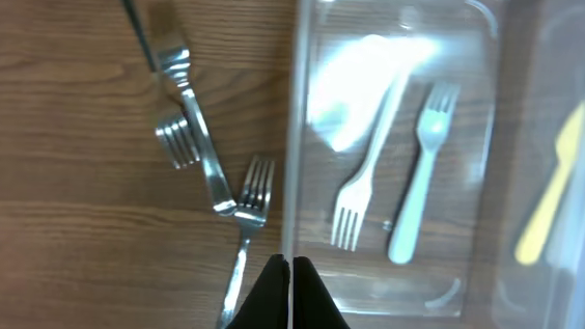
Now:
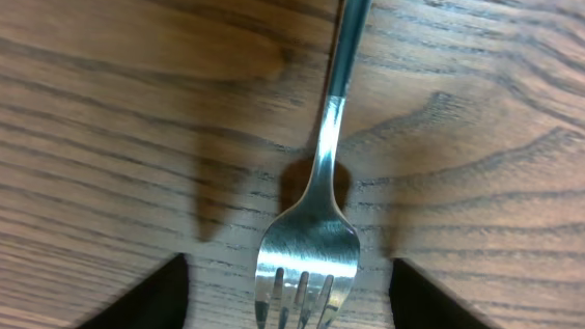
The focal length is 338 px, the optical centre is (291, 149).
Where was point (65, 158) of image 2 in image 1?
[67, 117]
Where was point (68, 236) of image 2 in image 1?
[67, 152]
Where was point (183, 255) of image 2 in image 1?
on the gripper
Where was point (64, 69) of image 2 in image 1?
[67, 86]
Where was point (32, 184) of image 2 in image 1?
[55, 131]
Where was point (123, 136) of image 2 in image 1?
[85, 104]
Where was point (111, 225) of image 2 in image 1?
[82, 142]
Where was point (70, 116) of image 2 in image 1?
[68, 101]
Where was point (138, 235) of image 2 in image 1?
[92, 144]
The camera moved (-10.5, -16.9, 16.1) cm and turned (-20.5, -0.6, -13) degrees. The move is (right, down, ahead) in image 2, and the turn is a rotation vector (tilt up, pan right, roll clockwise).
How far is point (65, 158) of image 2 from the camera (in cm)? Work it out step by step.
Same point in image 1: (67, 117)
Lens distortion: small
Without the rotation = (67, 117) rotated by (20.5, 0.6, 13) degrees = (71, -73)
Disparity in y = -73 - 158 = -231 px
Pixels from centre = -73 - 149 = -222 px
Depth = (focal length * move down - pixels from centre * move ahead) / disparity = (338 * (-16.9) - (-222) * 16.1) / (-231) = (-5712.2 - (-3574.2)) / (-231) = -2138 / (-231) = 9.3 cm
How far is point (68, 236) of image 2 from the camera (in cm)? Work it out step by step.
Same point in image 1: (67, 152)
Lens distortion: small
Without the rotation = (67, 152) rotated by (20.5, 0.6, 13) degrees = (71, -29)
Disparity in y = -29 - 236 = -265 px
Pixels from centre = -29 - 149 = -178 px
Depth = (focal length * move down - pixels from centre * move ahead) / disparity = (338 * (-16.9) - (-178) * 16.1) / (-265) = (-5712.2 - (-2865.8)) / (-265) = -2846.4 / (-265) = 10.7 cm
